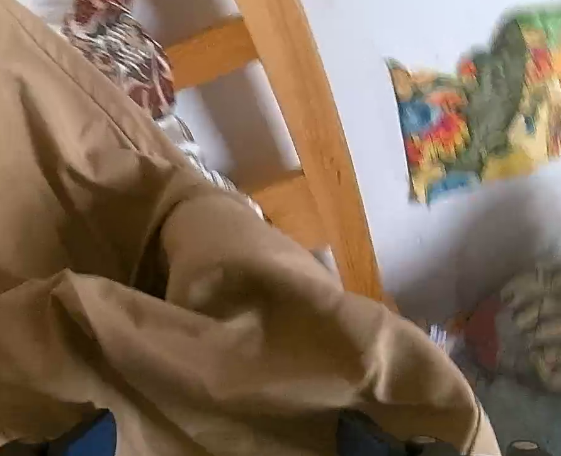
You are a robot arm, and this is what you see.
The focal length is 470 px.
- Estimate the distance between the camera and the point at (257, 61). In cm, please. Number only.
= 44.0
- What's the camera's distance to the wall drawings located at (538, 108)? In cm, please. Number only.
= 59.3
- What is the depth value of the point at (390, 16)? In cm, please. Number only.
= 48.7
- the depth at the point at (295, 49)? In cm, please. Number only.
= 42.4
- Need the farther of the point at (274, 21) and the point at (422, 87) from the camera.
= point at (422, 87)
